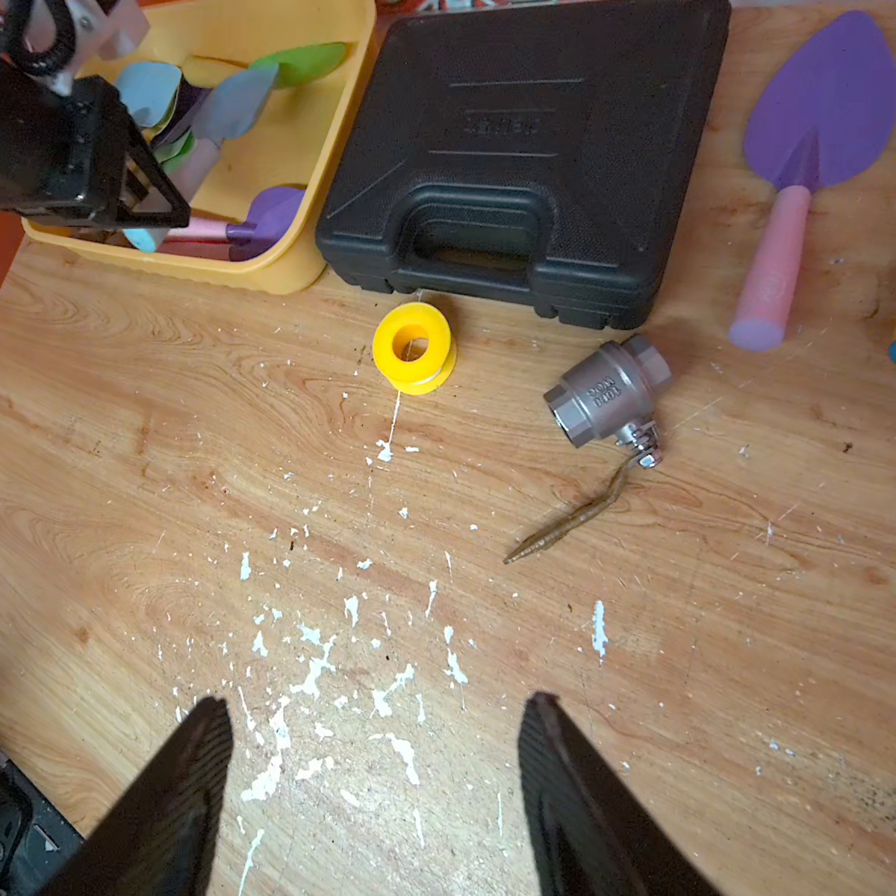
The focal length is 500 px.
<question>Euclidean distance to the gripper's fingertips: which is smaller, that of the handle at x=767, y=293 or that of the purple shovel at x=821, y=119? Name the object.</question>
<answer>the handle</answer>
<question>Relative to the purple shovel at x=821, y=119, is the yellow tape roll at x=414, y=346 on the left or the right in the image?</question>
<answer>left</answer>
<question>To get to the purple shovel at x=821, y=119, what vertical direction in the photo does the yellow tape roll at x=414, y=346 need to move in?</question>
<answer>up</answer>
